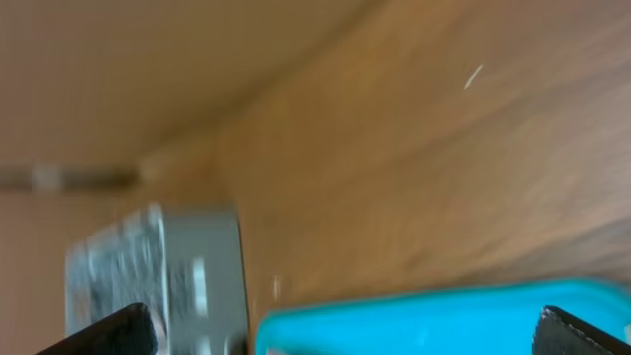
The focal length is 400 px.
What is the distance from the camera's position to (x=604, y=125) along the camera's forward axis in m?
0.241

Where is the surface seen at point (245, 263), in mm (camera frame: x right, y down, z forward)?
(-92, 115, 537)

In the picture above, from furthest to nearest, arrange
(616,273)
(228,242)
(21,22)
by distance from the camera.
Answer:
(228,242), (21,22), (616,273)

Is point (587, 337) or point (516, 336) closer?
point (587, 337)

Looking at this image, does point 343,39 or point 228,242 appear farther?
point 228,242

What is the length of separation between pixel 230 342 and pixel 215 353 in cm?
2.5

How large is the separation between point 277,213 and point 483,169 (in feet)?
0.867

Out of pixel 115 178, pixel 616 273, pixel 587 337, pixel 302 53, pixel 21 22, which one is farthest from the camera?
pixel 115 178

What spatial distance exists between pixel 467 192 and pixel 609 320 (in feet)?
0.410

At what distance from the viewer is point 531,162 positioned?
0.898 feet

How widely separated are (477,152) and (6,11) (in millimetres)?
395

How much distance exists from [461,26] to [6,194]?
0.916 m

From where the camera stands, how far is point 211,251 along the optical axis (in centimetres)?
51.6

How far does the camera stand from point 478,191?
30.2cm

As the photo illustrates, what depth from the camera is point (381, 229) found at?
0.371m

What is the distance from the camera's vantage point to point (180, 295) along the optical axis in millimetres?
480

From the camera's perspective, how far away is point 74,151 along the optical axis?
2.288 ft

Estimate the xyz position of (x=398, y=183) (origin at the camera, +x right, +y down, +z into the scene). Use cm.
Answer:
(7.6, 0.5, 35.9)

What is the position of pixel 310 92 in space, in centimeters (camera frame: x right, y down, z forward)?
(-0.5, -9.8, 45.9)

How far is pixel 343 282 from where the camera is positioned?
1.321 feet

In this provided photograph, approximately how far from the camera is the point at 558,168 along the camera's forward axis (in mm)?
260

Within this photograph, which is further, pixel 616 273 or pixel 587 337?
pixel 616 273

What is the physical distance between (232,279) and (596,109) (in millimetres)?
440
